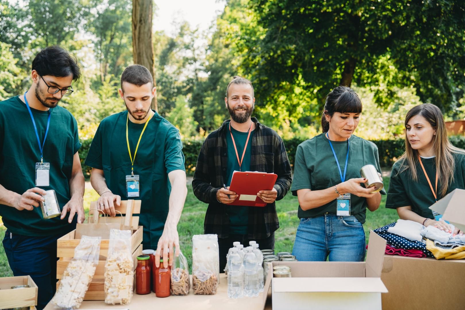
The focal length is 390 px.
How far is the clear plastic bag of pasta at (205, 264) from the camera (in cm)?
213.1
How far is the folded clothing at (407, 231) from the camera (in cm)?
227.3
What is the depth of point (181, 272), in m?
2.10
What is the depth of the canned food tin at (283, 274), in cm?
194.0
